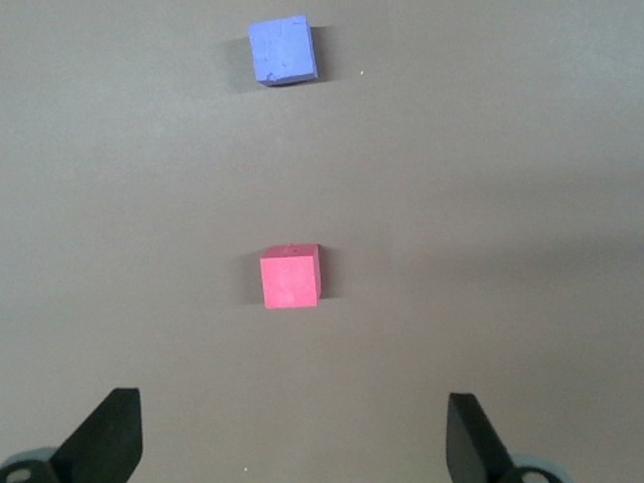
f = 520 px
What is the Euclidean distance between the point at (365, 479) and the point at (62, 35)? The 3D distance between the point at (365, 479) and the point at (62, 35) comes to 667 millimetres.
What is the Euclidean distance between the point at (548, 208) and the point at (114, 183)? The 3D distance between the point at (548, 208) and the point at (114, 183) comes to 517 millimetres.
What is the Euclidean distance between the point at (293, 134) and the point at (385, 313)? The 3D distance between the point at (293, 134) and the point at (385, 313) comes to 243 millimetres.
Compute the depth of the point at (98, 188) in camera coordinates. The point at (98, 188) appears at a camera distance of 632 millimetres.
What's the camera's distance to the point at (114, 183)? From where the picture was taken, the point at (114, 183) is about 630 millimetres away.
What depth would a depth sensor at the camera report for the point at (548, 208)? The point at (548, 208) lies at roughly 602 millimetres from the camera.
Quick one: depth of the point at (62, 35)? In camera coordinates, the point at (62, 35) has a depth of 597 millimetres.
The point at (385, 313) is how far from the camera? The z-distance from the camera to the point at (385, 313) is 642 millimetres.
